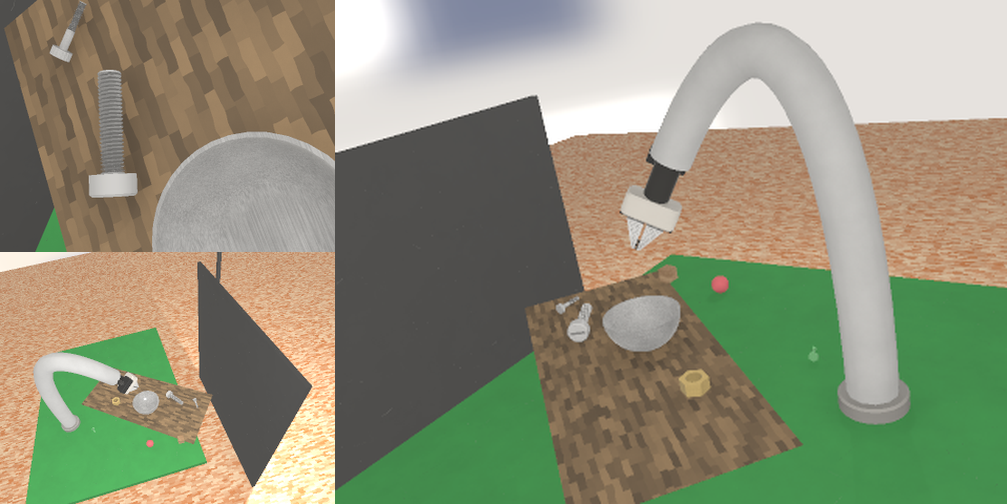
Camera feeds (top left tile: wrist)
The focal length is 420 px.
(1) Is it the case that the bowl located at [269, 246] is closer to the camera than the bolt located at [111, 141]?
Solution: yes
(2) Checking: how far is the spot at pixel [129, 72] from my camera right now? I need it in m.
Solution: 0.357 metres
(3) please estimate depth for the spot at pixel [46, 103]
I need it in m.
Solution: 0.403 metres
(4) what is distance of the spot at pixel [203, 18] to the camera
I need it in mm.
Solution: 327 millimetres
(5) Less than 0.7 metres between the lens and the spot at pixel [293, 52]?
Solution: yes
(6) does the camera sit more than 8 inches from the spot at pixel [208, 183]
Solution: yes
